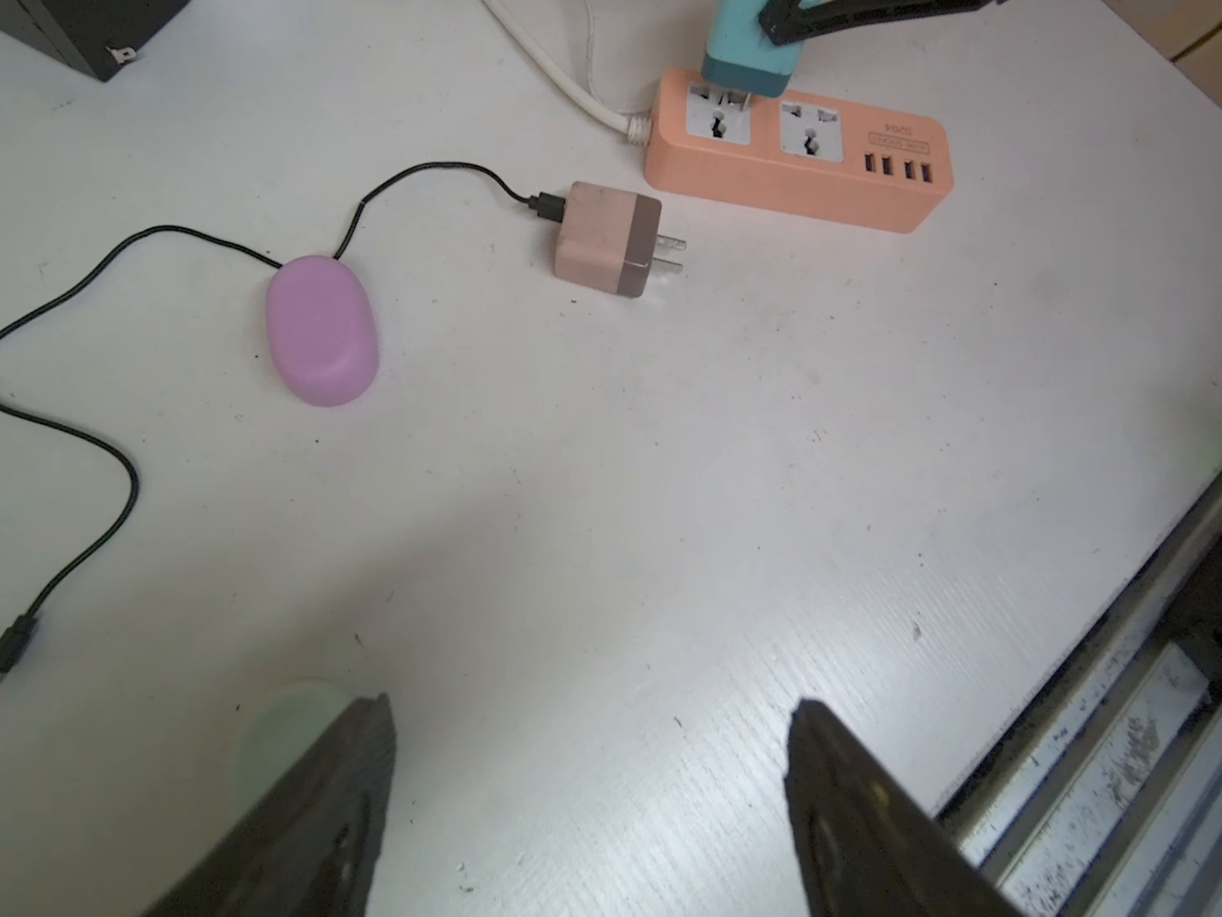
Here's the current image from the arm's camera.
Input: What would you say the width of the pink-and-brown charger at [606, 244] is?
Output: around 4.5 cm
Input: distance camera the orange power strip
Output: around 28.4 cm
Input: Report the depth value at the loose connector.
Output: around 19.7 cm
Input: What distance separates the pink-and-brown charger at [606, 244] from the loose connector at [8, 657]?
Output: around 26.8 cm
Input: What's the distance to the teal charger at [745, 37] from the camera position?
Output: around 25.9 cm
